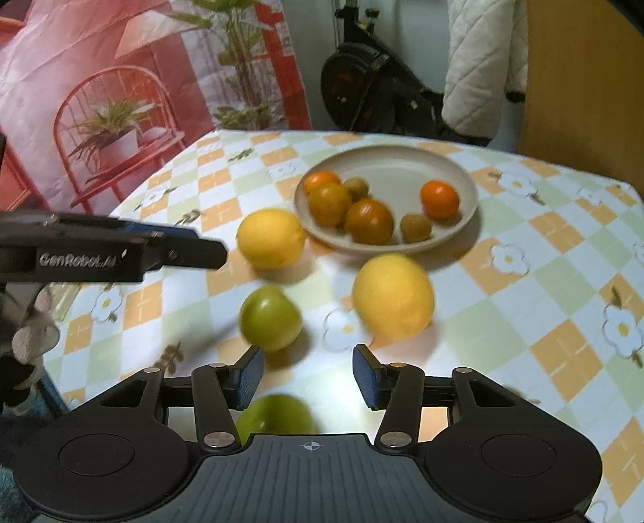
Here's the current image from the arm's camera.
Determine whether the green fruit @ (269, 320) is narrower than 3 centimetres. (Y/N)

N

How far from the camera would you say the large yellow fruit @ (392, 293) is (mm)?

around 179 millimetres

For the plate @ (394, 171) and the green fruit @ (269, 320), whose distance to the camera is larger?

the plate

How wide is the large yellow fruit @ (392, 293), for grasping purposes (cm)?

around 5.2 centimetres

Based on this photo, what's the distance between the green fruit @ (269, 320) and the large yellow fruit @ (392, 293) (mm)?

around 84 millimetres

